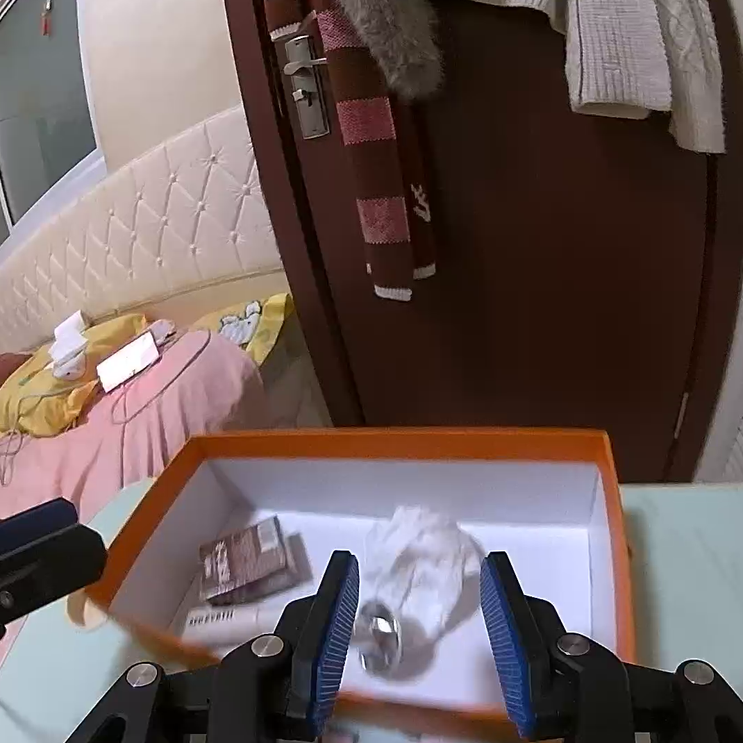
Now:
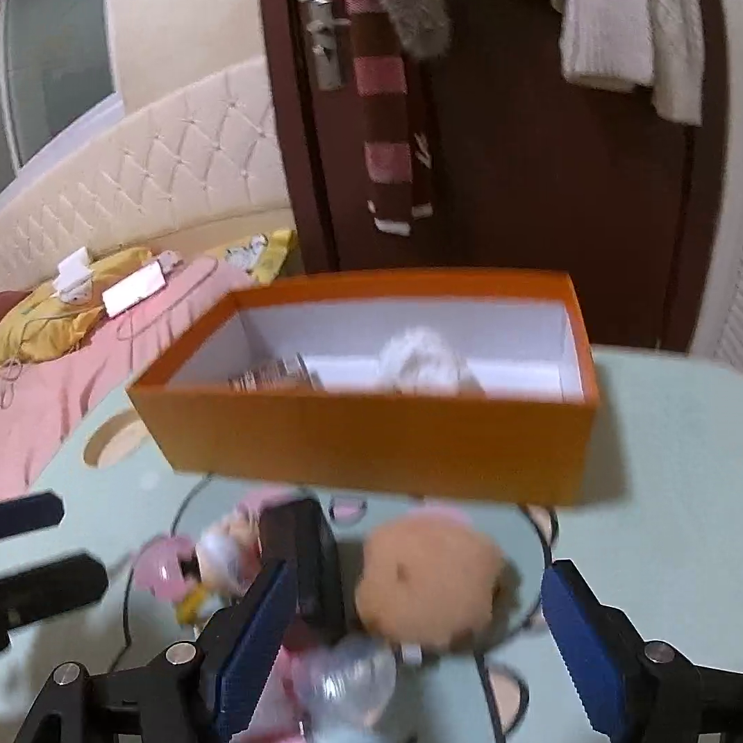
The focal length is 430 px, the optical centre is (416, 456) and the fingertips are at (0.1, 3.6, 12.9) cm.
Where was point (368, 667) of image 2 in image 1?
out of view
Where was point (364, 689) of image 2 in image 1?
out of view
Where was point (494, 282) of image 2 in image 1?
[510, 442]
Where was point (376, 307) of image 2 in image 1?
[368, 466]
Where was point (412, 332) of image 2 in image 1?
[408, 513]
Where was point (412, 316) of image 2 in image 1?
[412, 481]
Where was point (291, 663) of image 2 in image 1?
out of view
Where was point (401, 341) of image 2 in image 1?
[394, 524]
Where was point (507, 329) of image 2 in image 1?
[527, 491]
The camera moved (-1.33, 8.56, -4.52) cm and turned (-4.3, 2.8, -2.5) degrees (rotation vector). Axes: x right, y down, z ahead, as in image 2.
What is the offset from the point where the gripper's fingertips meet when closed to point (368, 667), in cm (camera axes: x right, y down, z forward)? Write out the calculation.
Match in image 1: out of view, so can't triangulate
Estimated depth ≈ 14.0 cm
Right of the camera ≈ -1.7 cm
Down from the camera ≈ 7.6 cm
Offset = (right, down, depth) - fingertips = (-1.7, 7.6, 14.0) - (0.1, 3.6, 12.9) = (-1.8, 4.0, 1.1) cm
Between the fingers? no
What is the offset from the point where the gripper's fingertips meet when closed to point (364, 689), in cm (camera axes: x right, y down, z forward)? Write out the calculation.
Match in image 1: out of view, so can't triangulate
Estimated depth ≈ 13.8 cm
Right of the camera ≈ -1.9 cm
Down from the camera ≈ 8.4 cm
Offset = (right, down, depth) - fingertips = (-1.9, 8.4, 13.8) - (0.1, 3.6, 12.9) = (-2.0, 4.8, 0.9) cm
Between the fingers? no
